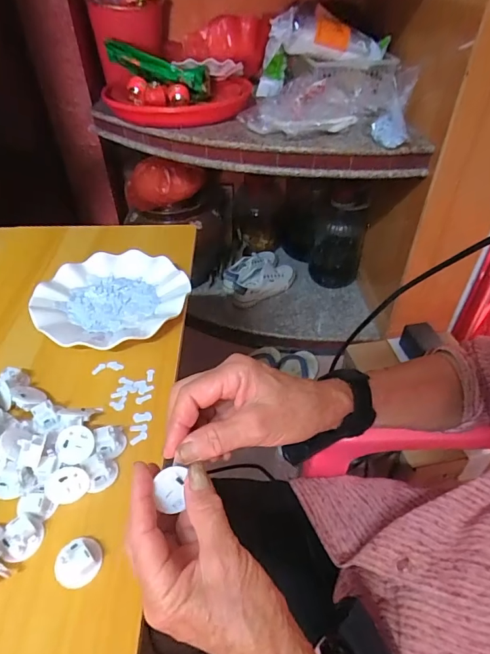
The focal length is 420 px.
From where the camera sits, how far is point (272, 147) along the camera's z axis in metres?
0.856

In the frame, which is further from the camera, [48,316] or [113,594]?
[48,316]

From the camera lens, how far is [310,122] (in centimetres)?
83.6

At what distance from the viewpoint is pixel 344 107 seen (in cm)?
85.1

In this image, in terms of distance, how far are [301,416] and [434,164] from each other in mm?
760

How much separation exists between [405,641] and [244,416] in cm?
19.6

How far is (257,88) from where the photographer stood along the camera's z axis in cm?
107.1

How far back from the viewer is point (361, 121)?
88.2 centimetres

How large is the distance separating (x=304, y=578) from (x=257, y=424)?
0.216 metres

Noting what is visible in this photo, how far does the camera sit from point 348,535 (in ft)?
1.356

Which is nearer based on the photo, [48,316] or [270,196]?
[48,316]

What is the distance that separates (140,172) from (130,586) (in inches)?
40.83

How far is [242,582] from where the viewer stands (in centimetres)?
24.8

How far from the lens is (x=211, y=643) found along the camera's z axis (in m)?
0.239

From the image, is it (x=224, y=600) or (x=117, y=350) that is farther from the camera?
(x=117, y=350)

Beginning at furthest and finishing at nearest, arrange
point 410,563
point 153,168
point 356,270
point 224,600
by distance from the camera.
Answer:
point 356,270, point 153,168, point 410,563, point 224,600

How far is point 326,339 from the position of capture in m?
1.193

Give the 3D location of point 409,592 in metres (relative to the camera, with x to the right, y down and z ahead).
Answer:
(0.125, 0.201, 0.314)

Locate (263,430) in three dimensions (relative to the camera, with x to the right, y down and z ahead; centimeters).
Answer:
(1.3, 7.3, 29.0)

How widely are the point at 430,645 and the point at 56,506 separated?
29.7cm

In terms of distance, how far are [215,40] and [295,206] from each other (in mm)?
530

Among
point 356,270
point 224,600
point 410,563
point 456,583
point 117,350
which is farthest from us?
point 356,270

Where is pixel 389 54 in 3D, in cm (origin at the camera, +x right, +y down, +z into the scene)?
(30.6, -57.7, 87.8)
